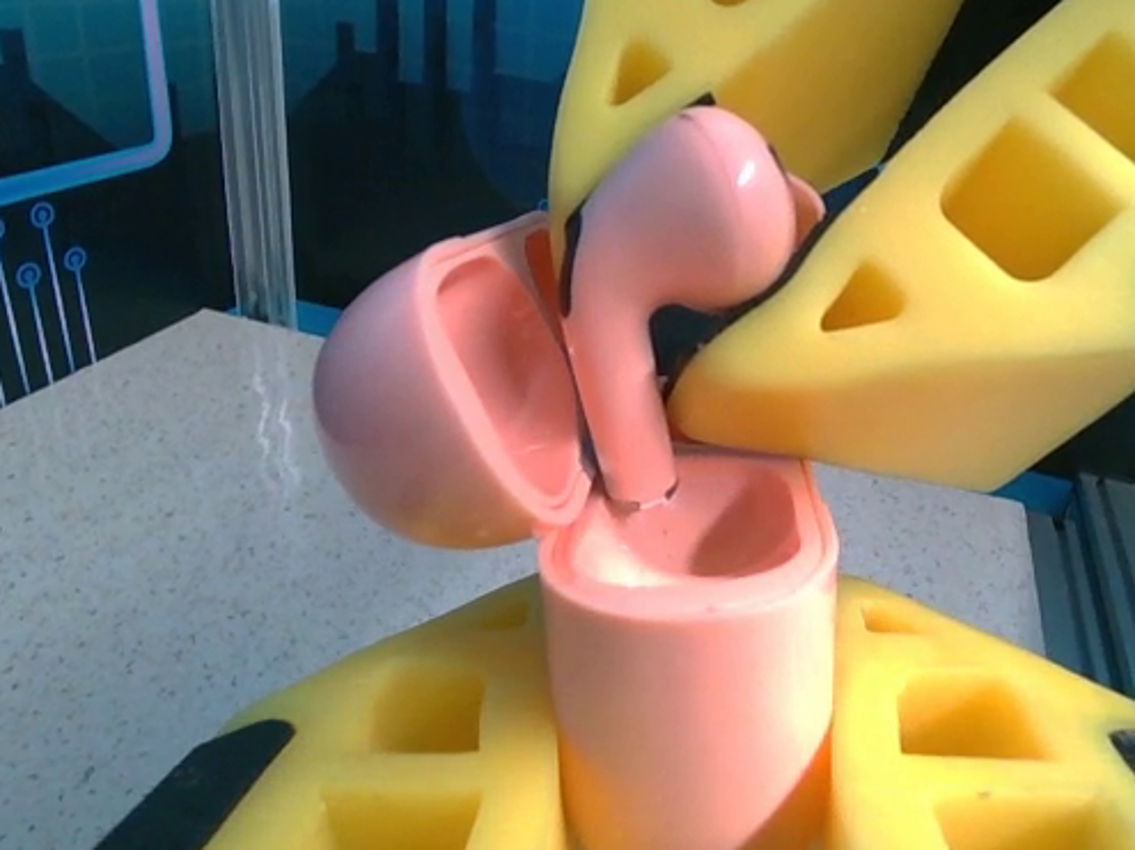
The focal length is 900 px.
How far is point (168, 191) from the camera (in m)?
0.72
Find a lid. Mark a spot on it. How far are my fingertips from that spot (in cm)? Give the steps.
Where the fingertips would meet: at (697, 633), depth ~ 9.3 cm
Lid: at (443, 381), depth ~ 5.3 cm
Ahead = object depth - fingertip depth = 5.3 - 9.3 = -4.0 cm
Right of the fingertips ~ -1.6 cm
Down from the fingertips ~ -3.0 cm
Distance = sqrt(ahead**2 + right**2 + down**2) = sqrt((-4.0)**2 + (-1.6)**2 + (-3.0)**2) = 5.2 cm
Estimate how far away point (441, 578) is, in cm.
50.9
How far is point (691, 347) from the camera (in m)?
0.07
